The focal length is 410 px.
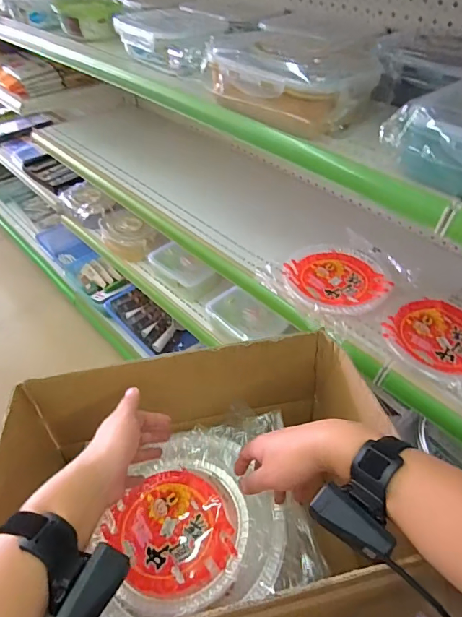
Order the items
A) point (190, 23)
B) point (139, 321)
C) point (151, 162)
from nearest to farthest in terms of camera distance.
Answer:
point (190, 23)
point (151, 162)
point (139, 321)

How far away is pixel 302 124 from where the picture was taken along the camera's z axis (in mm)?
525

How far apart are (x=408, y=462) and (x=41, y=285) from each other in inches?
94.01

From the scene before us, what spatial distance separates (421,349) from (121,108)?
1.378 metres

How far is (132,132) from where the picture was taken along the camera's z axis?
141.2cm

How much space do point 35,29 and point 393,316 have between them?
1.072 m

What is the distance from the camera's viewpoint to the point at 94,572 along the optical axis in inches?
13.43

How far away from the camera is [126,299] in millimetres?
1625

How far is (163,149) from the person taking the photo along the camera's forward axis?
1290mm

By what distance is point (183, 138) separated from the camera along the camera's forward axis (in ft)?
4.493

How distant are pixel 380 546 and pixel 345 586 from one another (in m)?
0.046

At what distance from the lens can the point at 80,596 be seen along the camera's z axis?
325 millimetres

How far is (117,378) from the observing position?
22.59 inches

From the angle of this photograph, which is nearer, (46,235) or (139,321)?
(139,321)

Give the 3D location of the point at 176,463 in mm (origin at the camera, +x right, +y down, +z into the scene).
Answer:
(-79, 226, 603)

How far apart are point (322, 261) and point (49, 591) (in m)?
0.652

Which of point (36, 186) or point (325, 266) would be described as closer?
point (325, 266)

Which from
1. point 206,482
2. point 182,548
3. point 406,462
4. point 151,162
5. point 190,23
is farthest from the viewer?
point 151,162

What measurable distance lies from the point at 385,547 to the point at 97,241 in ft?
4.238

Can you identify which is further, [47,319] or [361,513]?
[47,319]

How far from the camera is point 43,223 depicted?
88.94 inches

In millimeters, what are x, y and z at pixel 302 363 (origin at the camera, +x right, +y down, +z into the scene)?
(109, 83, 625)

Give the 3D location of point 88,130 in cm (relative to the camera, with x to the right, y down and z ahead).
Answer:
(-48.8, -60.9, 141.5)
